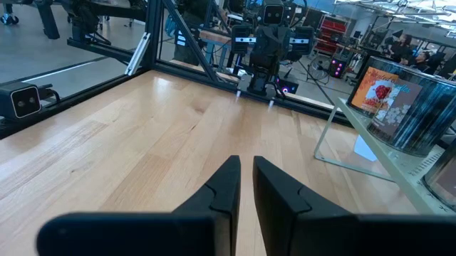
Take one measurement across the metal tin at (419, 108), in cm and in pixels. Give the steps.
True size ≈ 9.0 cm
Edge pixels: (395, 149), (437, 79)
Size in the image = √((437 − 395)² + (149 − 79)²) = 82 px
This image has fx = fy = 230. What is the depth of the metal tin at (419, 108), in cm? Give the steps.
Distance = focal length × true size ÷ size in the image = 230 × 9.0 ÷ 82 = 25.2 cm
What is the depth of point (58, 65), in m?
2.143
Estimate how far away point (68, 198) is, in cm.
26.9
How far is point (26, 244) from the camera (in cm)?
21.7
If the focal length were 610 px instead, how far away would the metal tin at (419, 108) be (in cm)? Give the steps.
Distance = focal length × true size ÷ size in the image = 610 × 9.0 ÷ 82 = 67.0 cm
